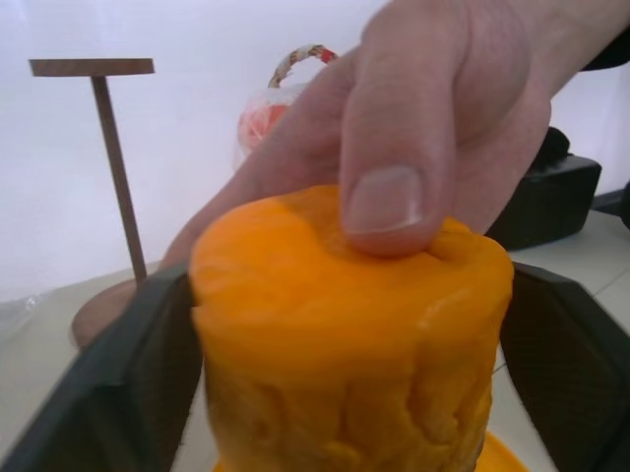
Question: i need the depth for the point at [407, 429]
[m] Roughly is fine. Return JSON.
Answer: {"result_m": 0.06}

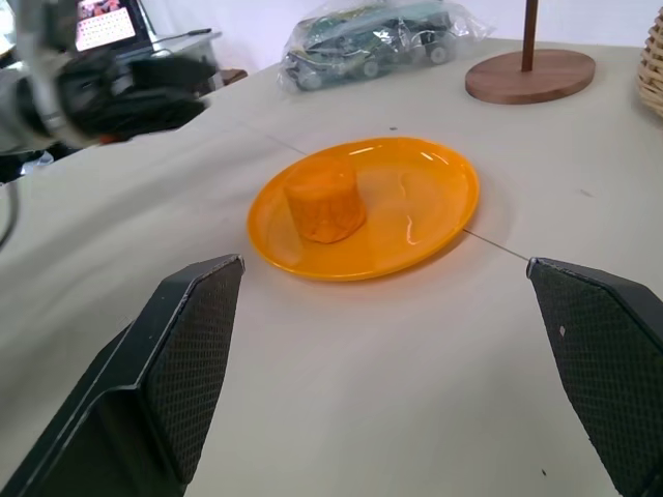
Question: i need the depth for the point at [386, 329]
[m] Roughly is fine. Return JSON.
Answer: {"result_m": 0.26}

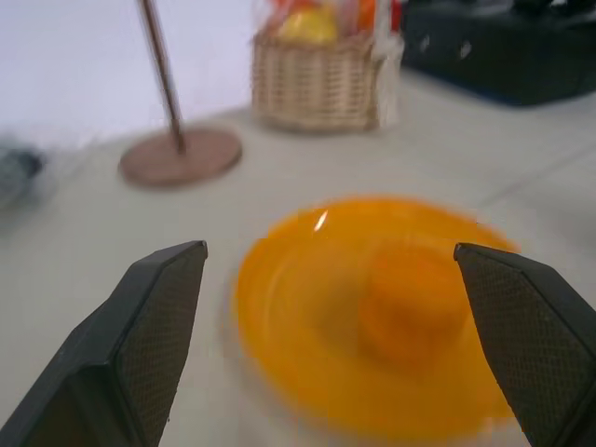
Question: i need the depth for the point at [333, 284]
[m] Roughly is fine. Return JSON.
Answer: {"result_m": 0.26}

